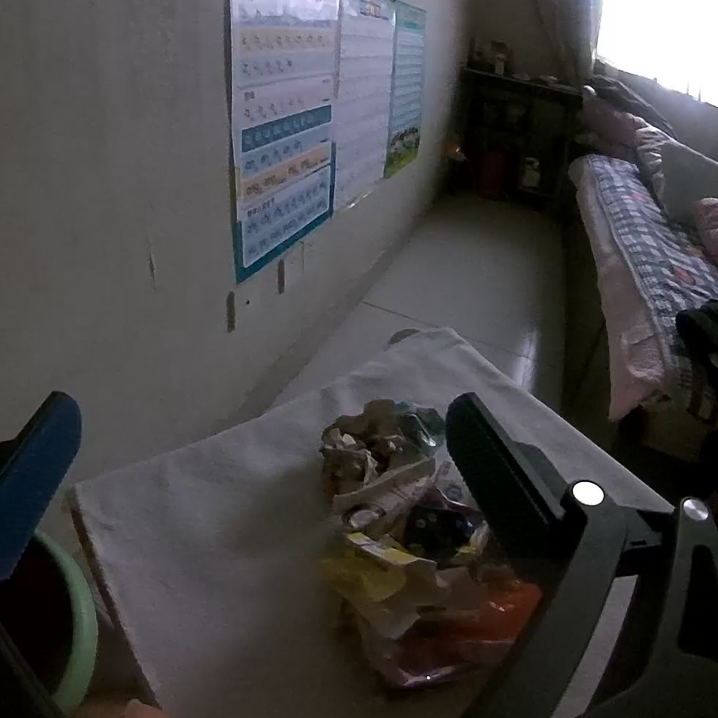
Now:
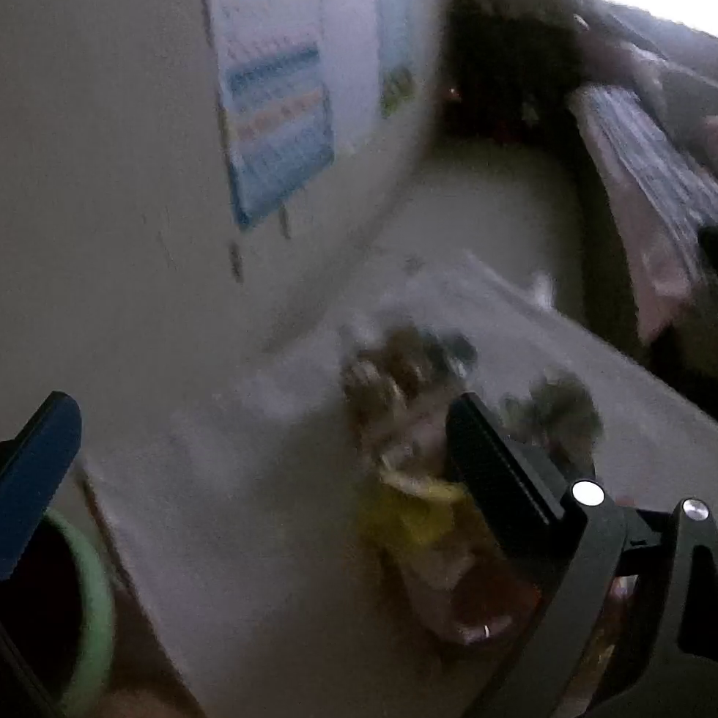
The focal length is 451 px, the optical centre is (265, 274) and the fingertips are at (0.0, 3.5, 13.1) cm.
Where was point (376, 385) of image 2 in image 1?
[350, 451]
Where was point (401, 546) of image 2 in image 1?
[359, 598]
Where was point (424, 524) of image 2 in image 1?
[379, 581]
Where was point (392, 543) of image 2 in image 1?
[351, 594]
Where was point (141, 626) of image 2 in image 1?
[120, 645]
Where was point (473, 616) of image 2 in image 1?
[416, 665]
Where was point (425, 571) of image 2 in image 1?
[377, 622]
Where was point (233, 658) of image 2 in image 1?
[202, 681]
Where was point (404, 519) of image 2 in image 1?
[363, 574]
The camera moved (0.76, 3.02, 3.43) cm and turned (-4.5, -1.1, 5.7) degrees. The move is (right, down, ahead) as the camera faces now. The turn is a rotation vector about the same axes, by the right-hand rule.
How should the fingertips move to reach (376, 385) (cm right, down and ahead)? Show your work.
In image 1: (350, 451)
Lens distortion: too large to triangulate
Depth ~ 35.4 cm
Right of the camera ~ 9.1 cm
Down from the camera ~ 9.1 cm
Offset = (right, down, depth) - fingertips = (9.1, 9.1, 35.4) - (0.0, 3.5, 13.1) = (9.1, 5.6, 22.3) cm
Between the fingers? no
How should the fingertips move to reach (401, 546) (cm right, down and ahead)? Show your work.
In image 1: (359, 598)
Lens distortion: too large to triangulate
Depth ~ 24.0 cm
Right of the camera ~ 8.7 cm
Down from the camera ~ 17.4 cm
Offset = (right, down, depth) - fingertips = (8.7, 17.4, 24.0) - (0.0, 3.5, 13.1) = (8.7, 13.9, 10.9) cm
Between the fingers? no
